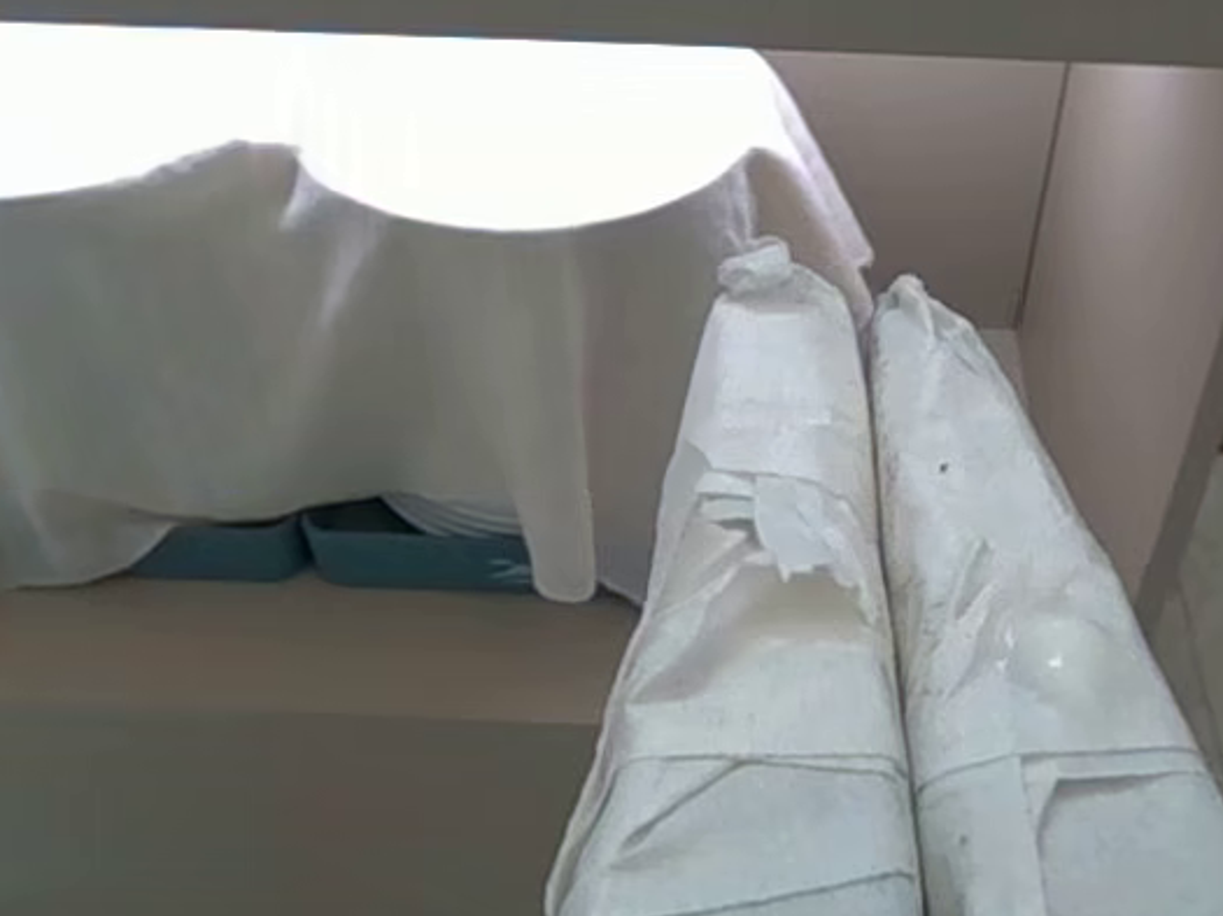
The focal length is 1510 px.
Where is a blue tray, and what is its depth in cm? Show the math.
Position in the image: (250, 553)
Opposite edges: (142, 559), (307, 547)
Size in pixels = sqrt((307 - 142)^2 + (559 - 547)^2) = 165 px
Physical size: about 9.4 cm
Distance from the camera = focal length * physical size / size in pixels = 1510 * 9.4 / 165 = 86.0 cm
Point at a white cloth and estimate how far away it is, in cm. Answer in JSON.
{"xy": [220, 273], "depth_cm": 75.5}
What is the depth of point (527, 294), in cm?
71.8
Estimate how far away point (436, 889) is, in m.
0.931
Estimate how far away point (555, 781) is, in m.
0.848
